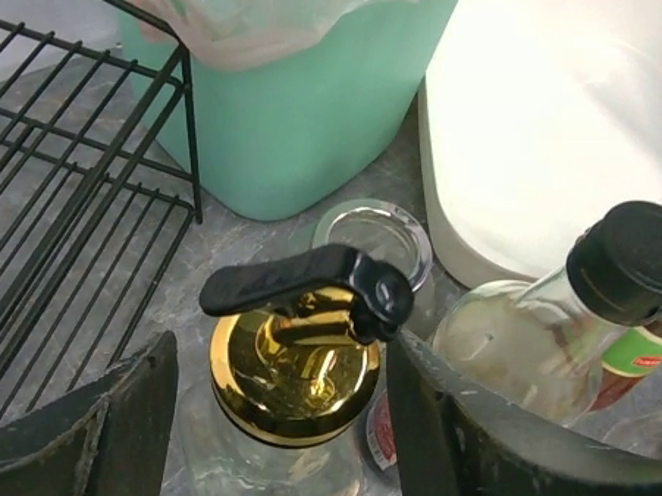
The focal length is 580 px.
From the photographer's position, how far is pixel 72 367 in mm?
360

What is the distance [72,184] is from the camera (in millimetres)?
430

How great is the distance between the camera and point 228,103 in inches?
12.84

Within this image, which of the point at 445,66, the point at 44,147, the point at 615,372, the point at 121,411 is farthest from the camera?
the point at 445,66

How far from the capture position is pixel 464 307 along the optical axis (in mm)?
238

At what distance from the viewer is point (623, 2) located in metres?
0.581

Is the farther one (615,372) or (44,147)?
(44,147)

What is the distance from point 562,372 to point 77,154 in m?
0.389

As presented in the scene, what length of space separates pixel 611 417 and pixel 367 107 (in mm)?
271

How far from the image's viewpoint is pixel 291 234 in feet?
1.455

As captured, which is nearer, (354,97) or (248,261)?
(354,97)

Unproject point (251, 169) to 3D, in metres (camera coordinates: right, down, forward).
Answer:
(-0.053, -0.051, 0.378)

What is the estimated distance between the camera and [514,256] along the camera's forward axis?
1.518 ft

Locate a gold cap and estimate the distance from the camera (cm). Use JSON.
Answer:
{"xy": [295, 373], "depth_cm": 10.7}

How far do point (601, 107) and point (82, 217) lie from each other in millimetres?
482

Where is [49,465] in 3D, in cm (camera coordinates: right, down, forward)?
(-3.5, 2.7, 6.7)

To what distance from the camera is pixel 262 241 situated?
436 mm

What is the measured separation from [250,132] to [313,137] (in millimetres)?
41
